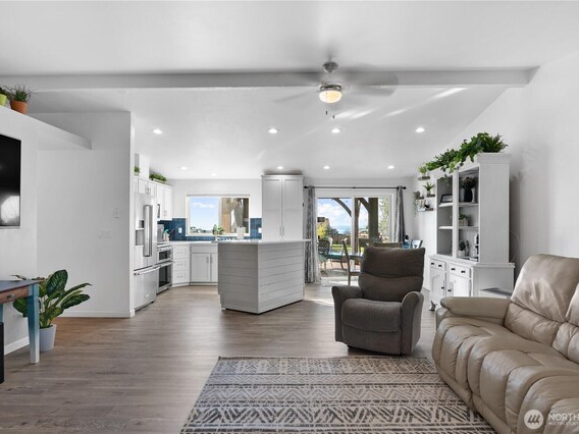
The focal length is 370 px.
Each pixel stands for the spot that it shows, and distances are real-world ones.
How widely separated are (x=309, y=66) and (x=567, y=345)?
10.6 ft

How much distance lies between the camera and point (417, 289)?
12.8 feet

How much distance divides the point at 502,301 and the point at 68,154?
17.3 feet

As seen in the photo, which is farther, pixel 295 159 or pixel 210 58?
pixel 295 159

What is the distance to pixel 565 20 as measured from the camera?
2982mm

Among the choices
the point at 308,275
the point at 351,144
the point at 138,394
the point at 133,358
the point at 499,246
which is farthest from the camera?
the point at 308,275

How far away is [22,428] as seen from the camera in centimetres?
228

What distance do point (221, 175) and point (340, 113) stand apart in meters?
3.66

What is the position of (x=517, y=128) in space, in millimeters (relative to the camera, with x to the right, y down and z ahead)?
(2770, -1073, 4497)

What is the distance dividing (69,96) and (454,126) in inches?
213

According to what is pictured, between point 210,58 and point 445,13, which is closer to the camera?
point 445,13

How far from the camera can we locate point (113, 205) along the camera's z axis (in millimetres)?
4946

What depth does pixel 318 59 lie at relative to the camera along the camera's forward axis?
12.1ft

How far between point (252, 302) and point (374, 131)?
3293mm

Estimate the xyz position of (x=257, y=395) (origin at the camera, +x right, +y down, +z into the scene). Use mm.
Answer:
(-233, 1296, 2689)

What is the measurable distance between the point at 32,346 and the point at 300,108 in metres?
4.10

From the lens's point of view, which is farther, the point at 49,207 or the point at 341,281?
the point at 341,281

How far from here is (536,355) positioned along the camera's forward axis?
2238mm

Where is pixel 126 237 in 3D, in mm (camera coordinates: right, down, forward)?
(-2163, 278, 4945)

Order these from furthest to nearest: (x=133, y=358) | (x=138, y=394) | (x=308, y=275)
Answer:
(x=308, y=275), (x=133, y=358), (x=138, y=394)

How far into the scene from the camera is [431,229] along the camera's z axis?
22.5 feet

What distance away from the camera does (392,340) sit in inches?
136

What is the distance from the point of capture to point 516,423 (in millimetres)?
1873
